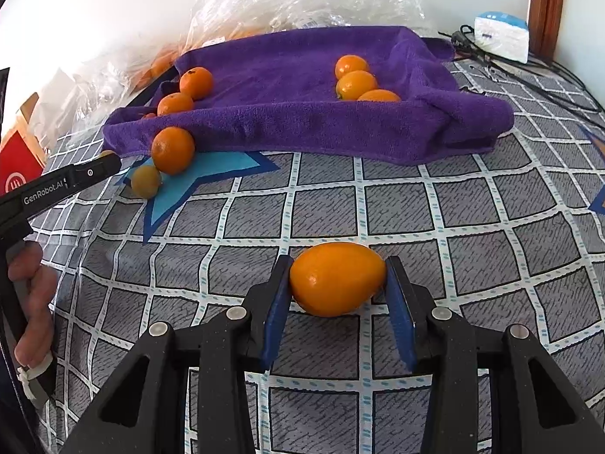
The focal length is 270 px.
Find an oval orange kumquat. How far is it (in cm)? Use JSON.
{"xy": [337, 278], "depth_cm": 9.7}
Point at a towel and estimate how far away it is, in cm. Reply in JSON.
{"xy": [291, 103], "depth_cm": 17.0}
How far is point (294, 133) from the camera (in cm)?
18.1
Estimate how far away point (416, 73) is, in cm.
19.6
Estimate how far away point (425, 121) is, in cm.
15.5
